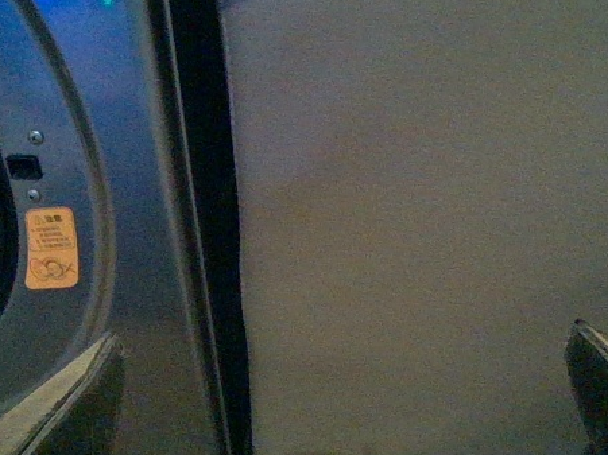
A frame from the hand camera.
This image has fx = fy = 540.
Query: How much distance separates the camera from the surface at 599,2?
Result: 25.8 centimeters
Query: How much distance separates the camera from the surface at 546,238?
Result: 33.1 centimeters
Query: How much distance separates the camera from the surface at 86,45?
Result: 26.4 centimeters
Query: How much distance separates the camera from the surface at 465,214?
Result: 32.5 centimeters
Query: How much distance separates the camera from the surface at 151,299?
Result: 35.3 centimeters
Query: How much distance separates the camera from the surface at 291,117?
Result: 30.0 centimeters
